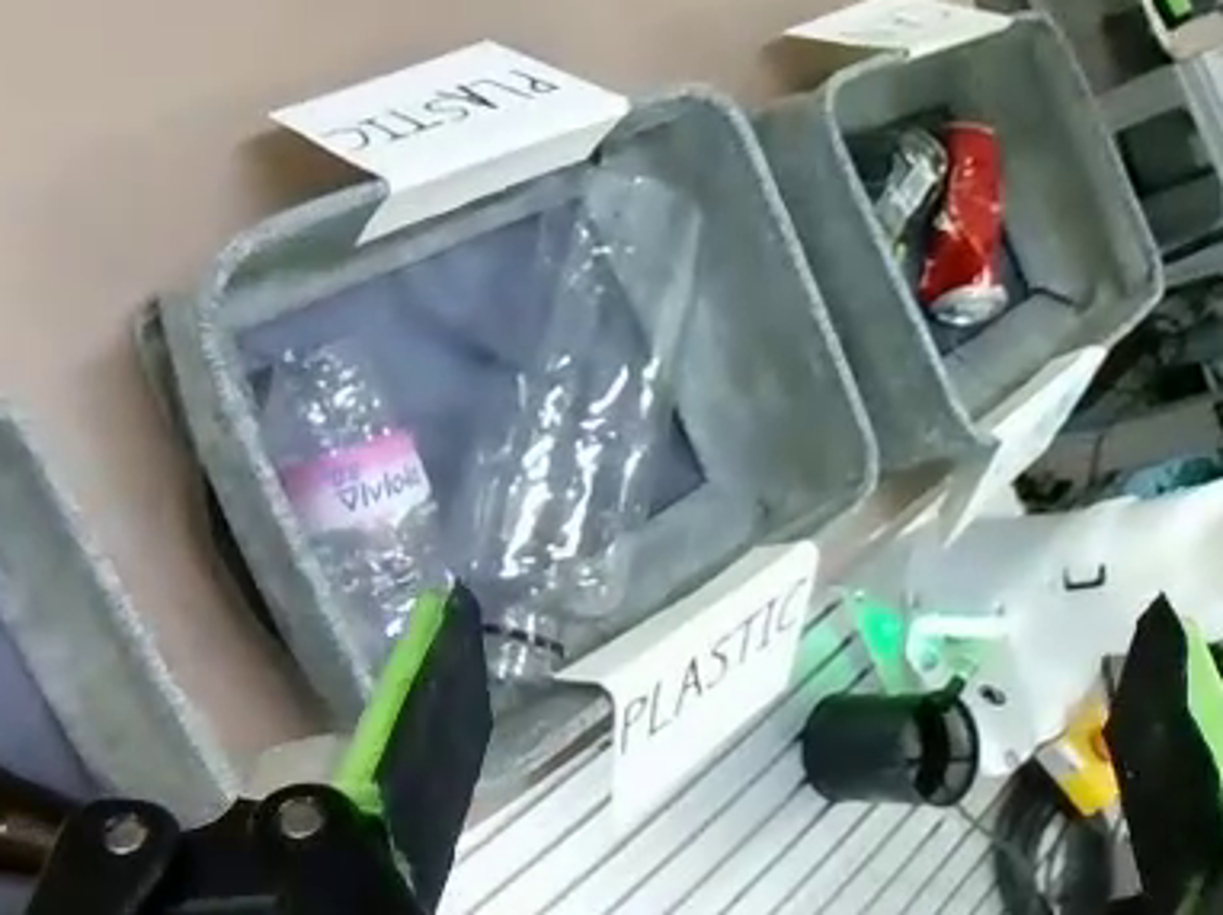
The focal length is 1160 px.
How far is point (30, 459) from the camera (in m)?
0.328
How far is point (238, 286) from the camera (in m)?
0.441
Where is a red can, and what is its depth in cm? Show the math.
Position in the image: (971, 225)
Edges: (962, 123), (962, 324)
Size in pixels = 324 - 123 = 201 px
Physical size ≈ 13.7 cm
Distance from the camera = focal length * physical size / size in pixels = 1160 * 13.7 / 201 = 79.1 cm
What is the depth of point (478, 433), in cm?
53.0
